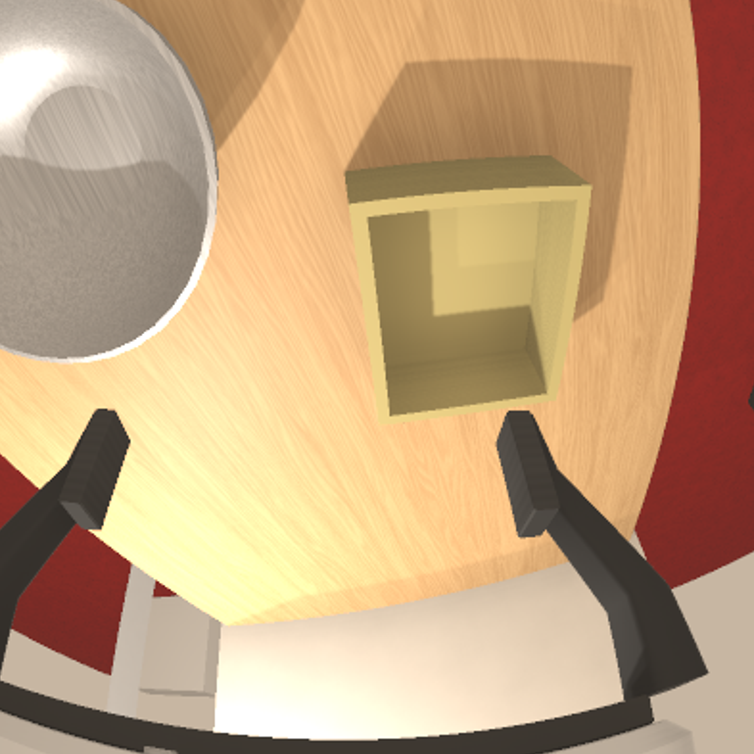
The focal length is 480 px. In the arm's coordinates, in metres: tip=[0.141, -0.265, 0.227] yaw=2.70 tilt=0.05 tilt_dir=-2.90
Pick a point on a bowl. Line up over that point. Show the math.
Bowl: pixel (48, 169)
Where the gripper would land: (313, 217)
Gap right in the picture ≈ -0.134 m
Gap up in the picture ≈ 0.042 m
Picture right, in the arm's axes = (cos(yaw), sin(yaw)) = (cos(2.70), sin(2.70)) = (-0.904, 0.427)
Picture up, in the arm's axes = (-sin(yaw), cos(yaw)) = (-0.427, -0.904)
Move = gap right * picture right + gap up * picture up = -0.134 * (-0.904, 0.427) + 0.042 * (-0.427, -0.904) = (0.103, -0.095) m
Goal = tip + move = (0.141, -0.265) + (0.103, -0.095) = (0.244, -0.360) m
Length of the move = sqrt(0.103^2 + (-0.095)^2) = 0.140 m
Lined up before the move (within 0.02 m)? 0.140 >= 0.02, so no
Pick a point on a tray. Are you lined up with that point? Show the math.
Tray: pixel (467, 281)
Where the gripper would land: (313, 217)
Gap right in the picture ≈ 0.081 m
Gap up in the picture ≈ -0.036 m
Picture right, in the arm's axes = (cos(yaw), sin(yaw)) = (cos(2.70), sin(2.70)) = (-0.904, 0.427)
Picture up, in the arm's axes = (-sin(yaw), cos(yaw)) = (-0.427, -0.904)
Move = gap right * picture right + gap up * picture up = 0.081 * (-0.904, 0.427) + (-0.036) * (-0.427, -0.904) = (-0.058, 0.067) m
Goal = tip + move = (0.141, -0.265) + (-0.058, 0.067) = (0.083, -0.198) m
Length of the move = sqrt((-0.058)^2 + 0.067^2) = 0.089 m
Lined up (within 0.02 m)? 0.089 >= 0.02, so no
